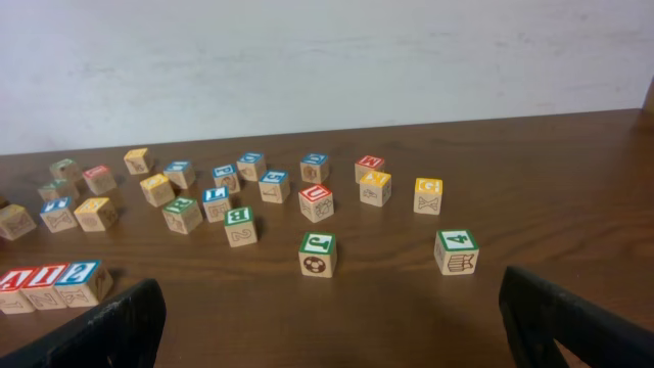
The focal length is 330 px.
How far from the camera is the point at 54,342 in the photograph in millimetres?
62

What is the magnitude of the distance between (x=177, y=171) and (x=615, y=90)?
745mm

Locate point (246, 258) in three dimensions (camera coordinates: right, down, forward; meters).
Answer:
(-0.081, 0.080, 0.350)

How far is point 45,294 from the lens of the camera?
0.985 feet

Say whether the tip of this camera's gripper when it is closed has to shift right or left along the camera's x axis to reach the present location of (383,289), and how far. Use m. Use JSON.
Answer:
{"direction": "right", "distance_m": 0.055}

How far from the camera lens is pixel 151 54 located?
0.552 meters

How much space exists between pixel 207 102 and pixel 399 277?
461 millimetres

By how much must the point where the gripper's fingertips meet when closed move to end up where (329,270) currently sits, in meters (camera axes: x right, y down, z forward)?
(0.006, 0.048, 0.218)

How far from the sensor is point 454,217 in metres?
0.378

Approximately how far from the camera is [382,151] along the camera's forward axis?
0.529m

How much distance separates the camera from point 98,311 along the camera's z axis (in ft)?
0.241

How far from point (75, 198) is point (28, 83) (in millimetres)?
273

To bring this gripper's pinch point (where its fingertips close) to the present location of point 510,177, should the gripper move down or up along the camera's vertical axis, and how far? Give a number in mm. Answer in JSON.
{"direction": "up", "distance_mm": 42}

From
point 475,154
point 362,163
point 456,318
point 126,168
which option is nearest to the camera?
point 456,318

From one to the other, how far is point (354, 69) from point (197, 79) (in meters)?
0.271

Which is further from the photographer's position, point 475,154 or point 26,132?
point 26,132

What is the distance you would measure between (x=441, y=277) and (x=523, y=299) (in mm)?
237

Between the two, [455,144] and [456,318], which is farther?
[455,144]

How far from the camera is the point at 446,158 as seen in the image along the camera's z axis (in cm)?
49.3

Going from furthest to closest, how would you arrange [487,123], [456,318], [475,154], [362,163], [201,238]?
1. [487,123]
2. [475,154]
3. [362,163]
4. [201,238]
5. [456,318]

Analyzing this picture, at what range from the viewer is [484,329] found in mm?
258

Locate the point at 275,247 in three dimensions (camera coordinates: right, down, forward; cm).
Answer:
(-5.2, 7.1, 35.8)

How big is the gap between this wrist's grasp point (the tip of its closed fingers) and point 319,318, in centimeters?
20.2

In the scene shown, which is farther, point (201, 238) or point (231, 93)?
point (231, 93)

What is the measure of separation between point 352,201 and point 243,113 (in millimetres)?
300

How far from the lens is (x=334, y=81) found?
57.5cm

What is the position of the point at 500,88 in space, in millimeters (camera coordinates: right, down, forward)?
(311, -165, 580)
